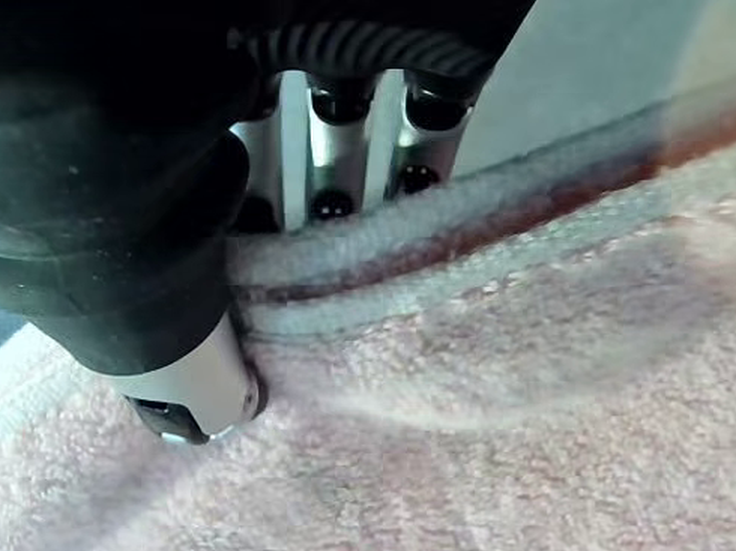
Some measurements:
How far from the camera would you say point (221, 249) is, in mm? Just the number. 79
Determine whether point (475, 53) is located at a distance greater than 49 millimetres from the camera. Yes.
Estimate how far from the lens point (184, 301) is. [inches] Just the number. 3.0
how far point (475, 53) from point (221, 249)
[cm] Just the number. 5.6
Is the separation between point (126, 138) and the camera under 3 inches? Yes.
